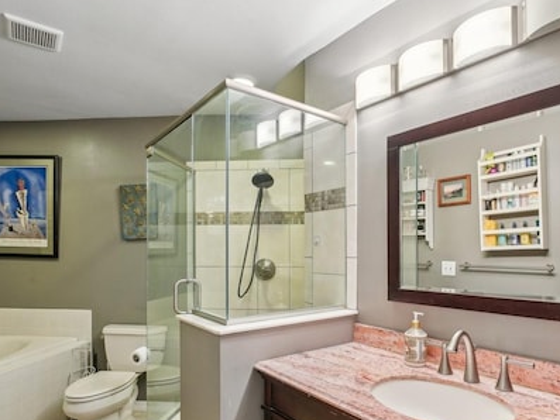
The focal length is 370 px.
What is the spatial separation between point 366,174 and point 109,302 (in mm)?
2563

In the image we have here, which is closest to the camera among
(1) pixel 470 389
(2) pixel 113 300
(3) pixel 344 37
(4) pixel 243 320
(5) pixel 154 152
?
(1) pixel 470 389

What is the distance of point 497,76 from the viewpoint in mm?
1251

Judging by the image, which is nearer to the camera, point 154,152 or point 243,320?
point 243,320

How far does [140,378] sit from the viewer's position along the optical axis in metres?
3.13

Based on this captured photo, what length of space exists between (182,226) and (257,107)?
92 centimetres

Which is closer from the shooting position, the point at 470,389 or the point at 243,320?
the point at 470,389

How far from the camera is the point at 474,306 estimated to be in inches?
48.4

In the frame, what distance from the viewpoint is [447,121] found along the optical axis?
54.5 inches

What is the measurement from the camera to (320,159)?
79.8 inches

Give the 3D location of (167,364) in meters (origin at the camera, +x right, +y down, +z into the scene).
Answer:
(-0.68, 0.96, 2.27)

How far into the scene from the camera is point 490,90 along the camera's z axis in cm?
127

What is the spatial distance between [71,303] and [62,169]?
1.15 metres

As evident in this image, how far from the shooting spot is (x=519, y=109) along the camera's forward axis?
1164 millimetres

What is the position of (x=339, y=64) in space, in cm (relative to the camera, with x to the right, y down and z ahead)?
(32, -75, 197)

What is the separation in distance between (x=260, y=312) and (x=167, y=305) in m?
1.00

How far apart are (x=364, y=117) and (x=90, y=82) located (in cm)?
193

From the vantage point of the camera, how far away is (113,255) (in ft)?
10.8

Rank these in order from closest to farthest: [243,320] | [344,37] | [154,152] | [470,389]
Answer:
1. [470,389]
2. [243,320]
3. [344,37]
4. [154,152]

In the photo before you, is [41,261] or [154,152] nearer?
[154,152]

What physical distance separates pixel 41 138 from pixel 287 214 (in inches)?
97.7

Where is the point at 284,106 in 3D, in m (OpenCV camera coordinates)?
(0.03, -0.49, 1.84)

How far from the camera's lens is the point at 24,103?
10.1 ft
